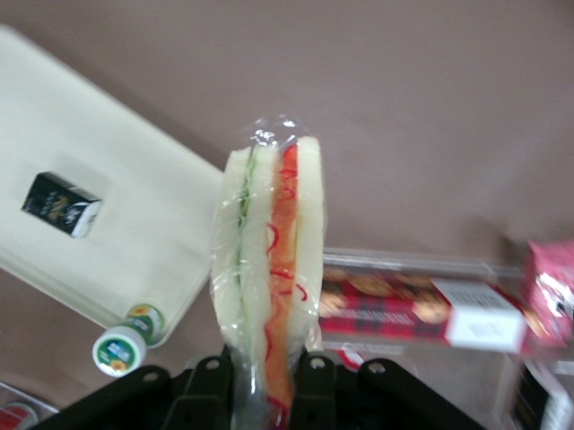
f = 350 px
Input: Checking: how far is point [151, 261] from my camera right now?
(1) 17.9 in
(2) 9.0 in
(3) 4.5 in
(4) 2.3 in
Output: 1
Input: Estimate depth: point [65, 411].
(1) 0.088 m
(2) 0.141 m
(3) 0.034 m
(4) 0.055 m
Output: 1
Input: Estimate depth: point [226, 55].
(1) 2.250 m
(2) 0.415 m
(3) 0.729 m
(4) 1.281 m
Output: 2
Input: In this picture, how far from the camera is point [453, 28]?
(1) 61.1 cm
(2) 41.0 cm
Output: 2
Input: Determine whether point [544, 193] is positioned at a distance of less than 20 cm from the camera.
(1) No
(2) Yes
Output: 1
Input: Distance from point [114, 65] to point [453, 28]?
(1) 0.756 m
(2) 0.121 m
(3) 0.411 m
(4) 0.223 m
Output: 3
